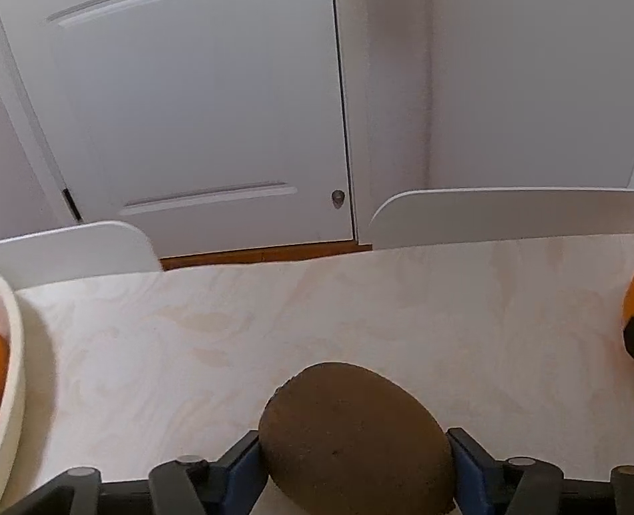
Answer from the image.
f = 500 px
What is the depth value of the point at <23, 411>?
Answer:
17.6 centimeters
What is the depth value of the point at <537, 195>?
Answer:
20.9 centimeters
What is the depth value of the point at <65, 215>?
Answer:
128.6 centimeters
What is the depth value of the point at <618, 257>?
Answer:
21.2 centimeters
What is the depth value of the point at <377, 477>?
Answer:
11.7 centimeters
What is the depth value of the point at <512, 53>?
Answer:
49.8 centimeters
